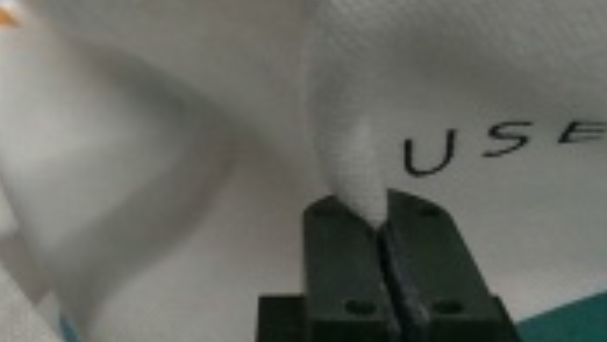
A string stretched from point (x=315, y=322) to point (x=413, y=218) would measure 2.8 centimeters.
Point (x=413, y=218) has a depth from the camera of 10.0 centimeters.
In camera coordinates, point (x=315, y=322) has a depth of 7.8 centimeters.
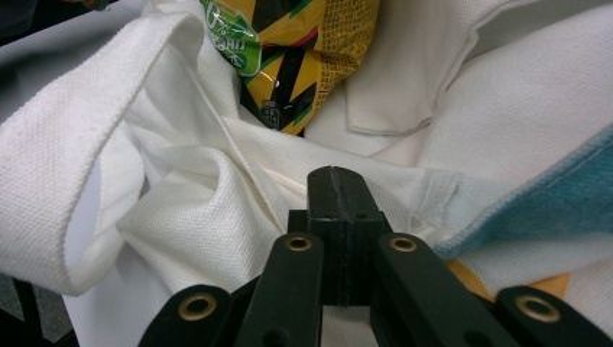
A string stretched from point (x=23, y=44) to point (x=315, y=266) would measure 32.9 centimeters.
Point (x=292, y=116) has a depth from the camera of 17.9 centimeters.
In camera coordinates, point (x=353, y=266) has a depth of 8.1 centimeters.
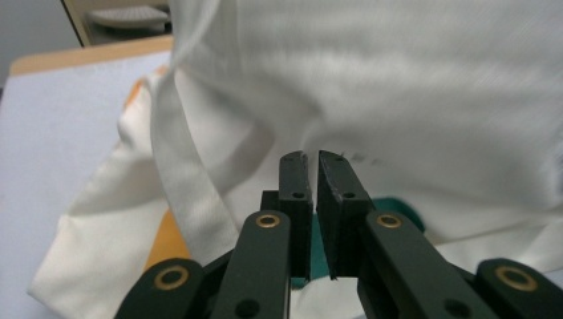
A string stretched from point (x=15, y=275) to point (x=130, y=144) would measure 11.7 centimeters.
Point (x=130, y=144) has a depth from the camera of 20.2 centimeters.
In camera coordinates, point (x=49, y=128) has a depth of 29.7 centimeters.
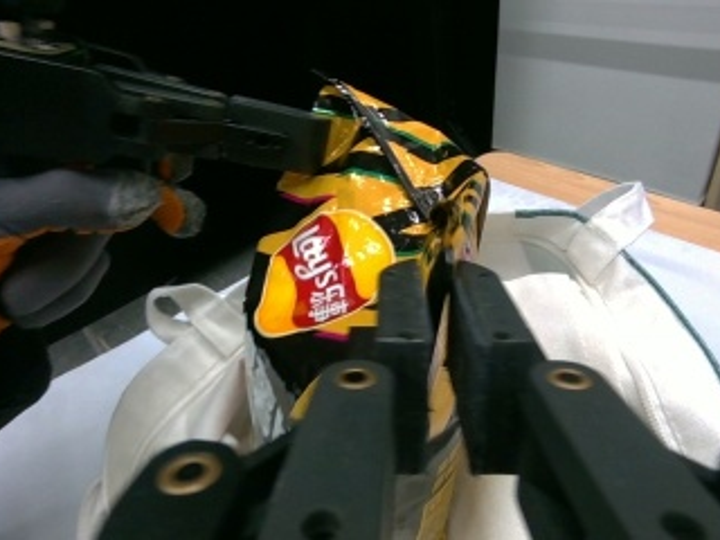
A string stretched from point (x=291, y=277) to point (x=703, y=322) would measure 29.8 centimeters.
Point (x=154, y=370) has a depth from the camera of 29.8 centimeters.
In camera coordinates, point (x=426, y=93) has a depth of 143.4 centimeters.
